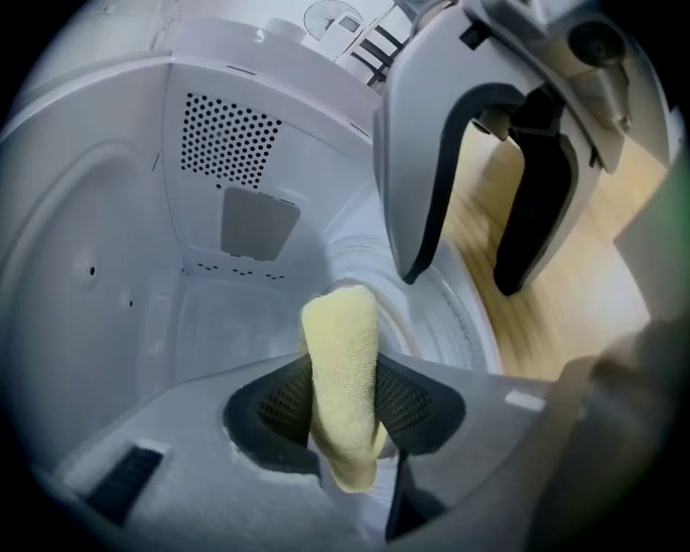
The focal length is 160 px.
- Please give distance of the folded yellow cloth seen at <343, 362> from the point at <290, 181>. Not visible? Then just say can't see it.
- It's about 13.4 cm.
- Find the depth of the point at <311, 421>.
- It's 8.3 cm away.
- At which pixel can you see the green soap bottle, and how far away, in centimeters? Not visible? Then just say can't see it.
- can't see it
